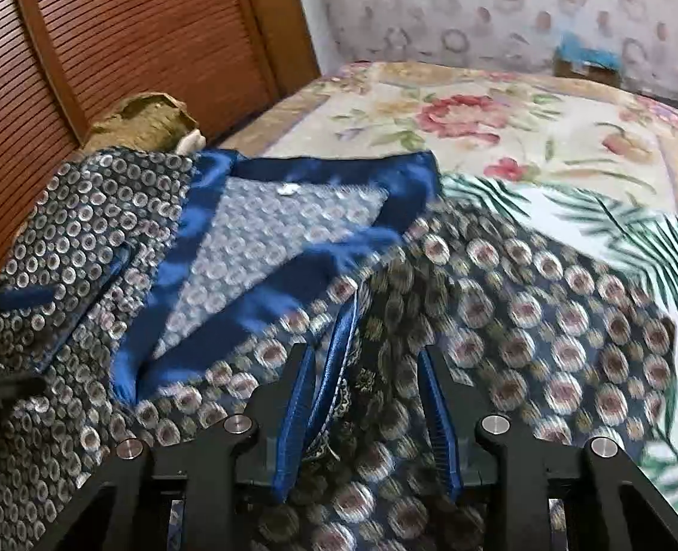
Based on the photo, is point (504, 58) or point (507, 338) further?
point (504, 58)

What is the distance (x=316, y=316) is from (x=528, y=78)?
3.881 ft

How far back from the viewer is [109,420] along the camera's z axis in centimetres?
17.9

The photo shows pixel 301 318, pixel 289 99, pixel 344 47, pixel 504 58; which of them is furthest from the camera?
pixel 344 47

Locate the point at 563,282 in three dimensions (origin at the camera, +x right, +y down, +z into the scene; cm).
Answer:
(11.8, 0.4, 17.4)

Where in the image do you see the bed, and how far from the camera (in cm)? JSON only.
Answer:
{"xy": [549, 123], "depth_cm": 76.2}

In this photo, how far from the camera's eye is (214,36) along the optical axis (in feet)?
3.091

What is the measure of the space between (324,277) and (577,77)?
1.577 m

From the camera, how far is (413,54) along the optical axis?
1.733m

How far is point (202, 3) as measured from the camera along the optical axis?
2.809 ft

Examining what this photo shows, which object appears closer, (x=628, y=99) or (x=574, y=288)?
(x=574, y=288)

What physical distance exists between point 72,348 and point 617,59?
6.250ft

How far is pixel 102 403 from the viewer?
18.7 cm

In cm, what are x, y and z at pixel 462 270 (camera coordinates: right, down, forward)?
(6.4, -0.2, 18.9)

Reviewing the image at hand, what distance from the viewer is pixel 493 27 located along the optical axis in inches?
54.87

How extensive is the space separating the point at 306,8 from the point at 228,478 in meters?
2.338

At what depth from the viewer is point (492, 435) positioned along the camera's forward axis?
0.070 metres

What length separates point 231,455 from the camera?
0.069 meters

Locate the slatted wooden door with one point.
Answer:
[39,33]
